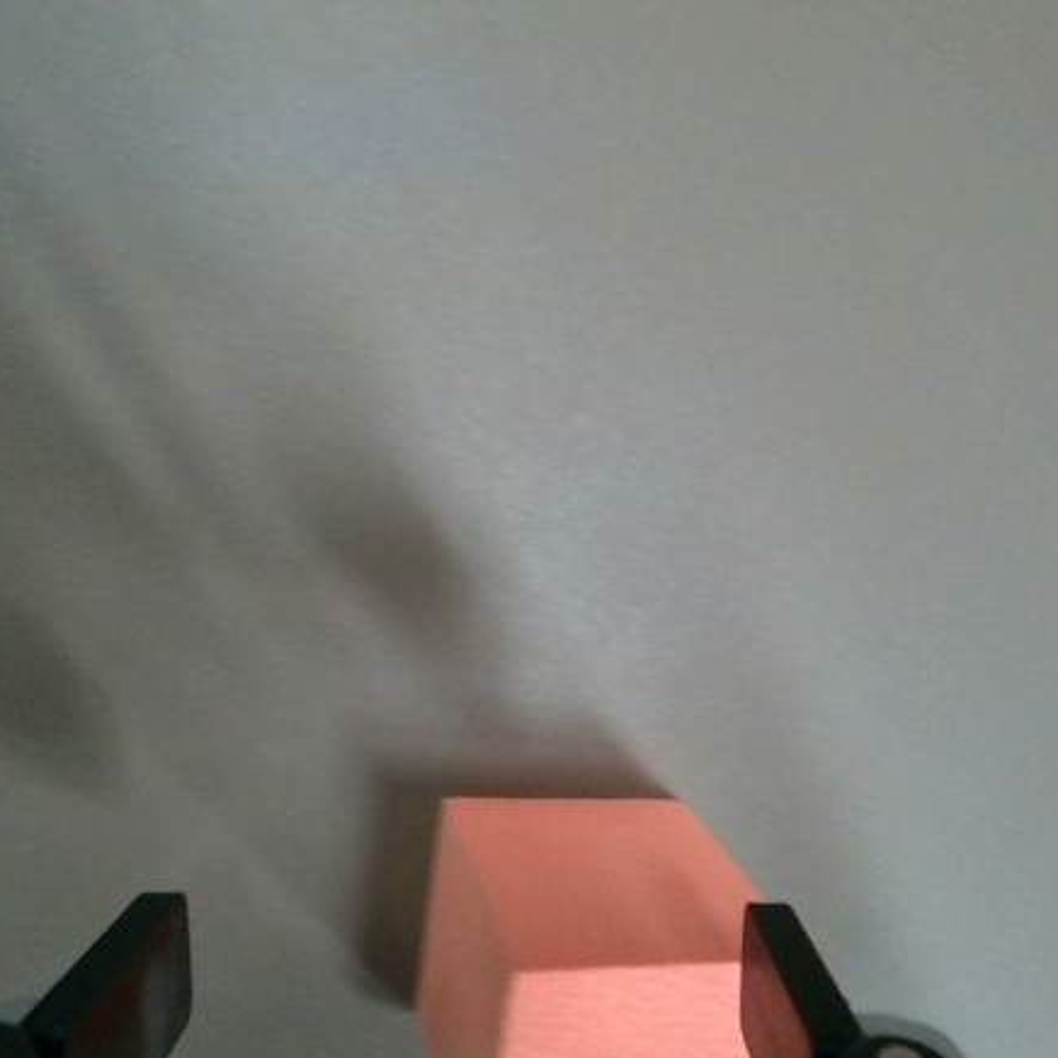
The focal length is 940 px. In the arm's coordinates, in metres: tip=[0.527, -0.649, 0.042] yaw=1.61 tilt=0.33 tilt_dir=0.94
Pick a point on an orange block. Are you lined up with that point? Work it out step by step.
Orange block: pixel (581, 940)
Going straight down, the gripper lands at: (421, 807)
Gap right in the picture ≈ 0.020 m
Gap up in the picture ≈ -0.002 m
Picture right, in the arm's axes = (cos(yaw), sin(yaw)) = (cos(1.61), sin(1.61)) = (-0.039, 0.999)
Picture up, in the arm's axes = (-sin(yaw), cos(yaw)) = (-0.999, -0.039)
Move = gap right × picture right + gap up × picture up = 0.020 × (-0.039, 0.999) + (-0.002) × (-0.999, -0.039) = (0.001, 0.020) m
Target = tip + move = (0.527, -0.649) + (0.001, 0.020) = (0.528, -0.629) m
Distance to move = √(0.001² + 0.020²) = 0.02002 m
Lined up (within 0.02 m)? 0.02002 ≥ 0.02, so no
